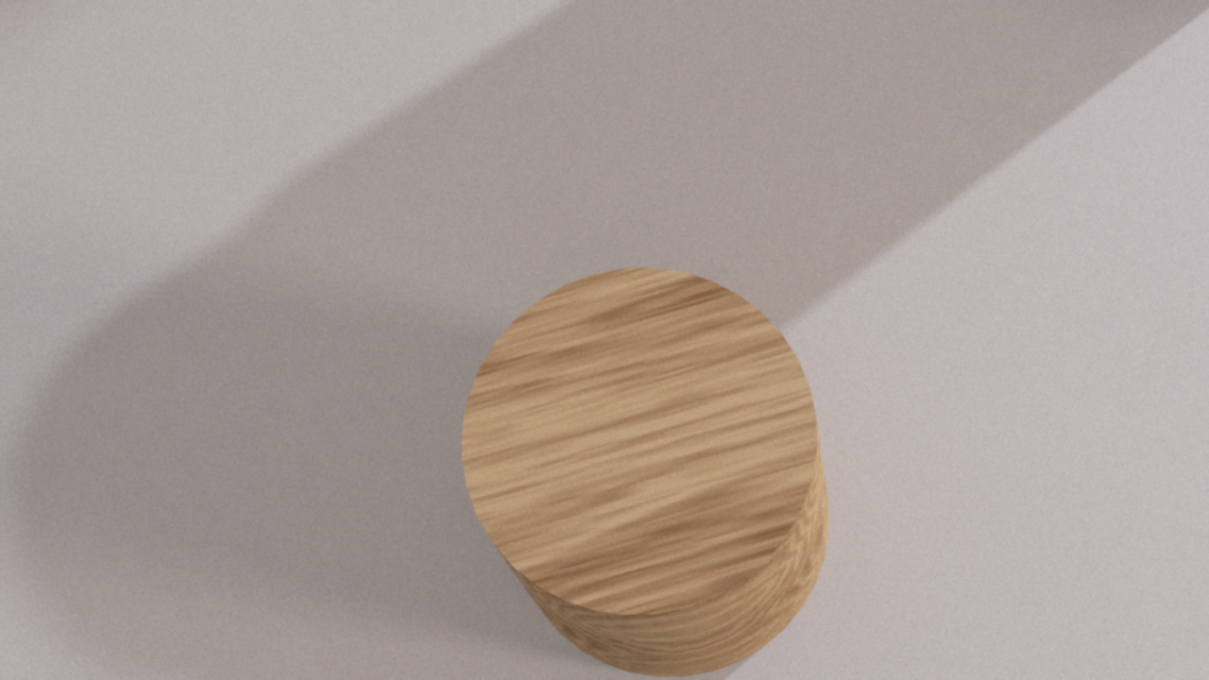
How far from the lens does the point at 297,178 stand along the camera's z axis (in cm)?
47.4

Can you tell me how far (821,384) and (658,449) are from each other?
0.064m

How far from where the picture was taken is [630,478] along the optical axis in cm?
39.7

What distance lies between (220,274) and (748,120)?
92 millimetres

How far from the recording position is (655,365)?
40.2 centimetres

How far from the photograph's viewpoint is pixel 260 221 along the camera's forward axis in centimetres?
47.3

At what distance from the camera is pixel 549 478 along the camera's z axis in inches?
15.70

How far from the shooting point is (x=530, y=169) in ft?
1.543

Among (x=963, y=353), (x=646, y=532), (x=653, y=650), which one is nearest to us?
(x=646, y=532)

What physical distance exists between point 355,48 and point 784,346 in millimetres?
116

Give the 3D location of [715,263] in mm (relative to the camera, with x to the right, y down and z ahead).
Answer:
(18, -12, 462)

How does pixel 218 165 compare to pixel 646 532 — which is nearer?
pixel 646 532

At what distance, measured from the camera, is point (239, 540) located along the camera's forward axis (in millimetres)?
458

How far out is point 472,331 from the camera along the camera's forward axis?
464 mm

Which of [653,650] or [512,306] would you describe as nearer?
[653,650]

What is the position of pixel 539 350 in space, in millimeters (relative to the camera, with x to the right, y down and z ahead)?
(-9, 2, 404)

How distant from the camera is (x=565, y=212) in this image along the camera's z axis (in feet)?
1.535

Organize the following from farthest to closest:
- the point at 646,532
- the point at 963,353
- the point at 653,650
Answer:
the point at 963,353
the point at 653,650
the point at 646,532

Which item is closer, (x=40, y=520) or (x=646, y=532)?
(x=646, y=532)

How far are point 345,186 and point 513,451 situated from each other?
8.9 cm

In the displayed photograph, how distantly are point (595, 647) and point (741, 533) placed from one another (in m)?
0.047

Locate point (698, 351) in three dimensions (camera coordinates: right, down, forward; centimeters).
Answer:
(1.3, 0.2, 40.1)

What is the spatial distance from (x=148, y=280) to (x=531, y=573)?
0.110 meters
